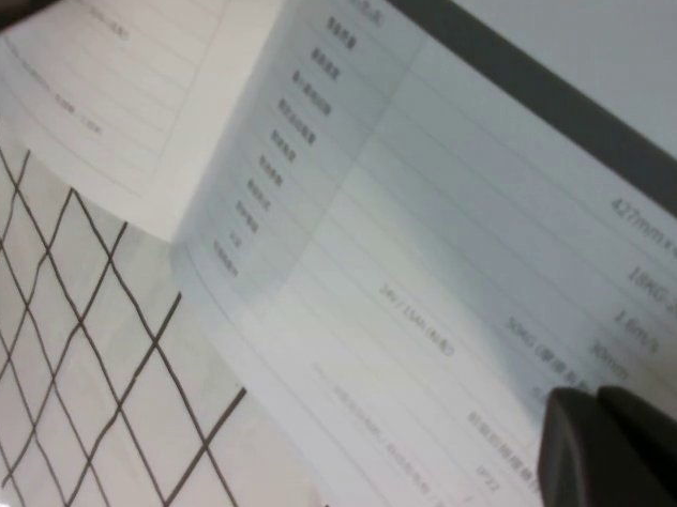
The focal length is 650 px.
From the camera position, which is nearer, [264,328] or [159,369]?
[264,328]

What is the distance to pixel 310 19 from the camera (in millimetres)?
182

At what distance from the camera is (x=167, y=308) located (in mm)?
255

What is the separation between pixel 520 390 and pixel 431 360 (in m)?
0.024

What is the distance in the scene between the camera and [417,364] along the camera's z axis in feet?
0.521

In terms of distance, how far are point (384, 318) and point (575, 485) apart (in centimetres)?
7.5

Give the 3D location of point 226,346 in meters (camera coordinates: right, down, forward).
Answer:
(-0.037, 0.030, 0.212)

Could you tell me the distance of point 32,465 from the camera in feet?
1.179

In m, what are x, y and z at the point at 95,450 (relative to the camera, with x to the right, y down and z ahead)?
(-0.113, 0.093, 0.304)

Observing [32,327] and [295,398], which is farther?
[32,327]

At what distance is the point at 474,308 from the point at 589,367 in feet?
0.092

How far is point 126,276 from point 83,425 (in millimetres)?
88

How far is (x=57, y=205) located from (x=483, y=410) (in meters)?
0.249

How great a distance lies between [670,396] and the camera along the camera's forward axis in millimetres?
118

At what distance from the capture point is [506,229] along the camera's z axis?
13.9cm

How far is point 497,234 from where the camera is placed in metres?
0.141

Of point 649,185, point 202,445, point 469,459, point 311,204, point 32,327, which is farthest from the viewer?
point 32,327

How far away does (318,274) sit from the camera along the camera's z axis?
0.181 metres

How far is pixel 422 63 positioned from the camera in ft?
0.500

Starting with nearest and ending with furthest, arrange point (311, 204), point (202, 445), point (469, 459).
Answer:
point (469, 459), point (311, 204), point (202, 445)

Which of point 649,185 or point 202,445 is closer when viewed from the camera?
point 649,185

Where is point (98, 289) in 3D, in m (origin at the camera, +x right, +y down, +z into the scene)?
(-0.109, 0.016, 0.296)

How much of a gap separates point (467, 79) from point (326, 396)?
94mm
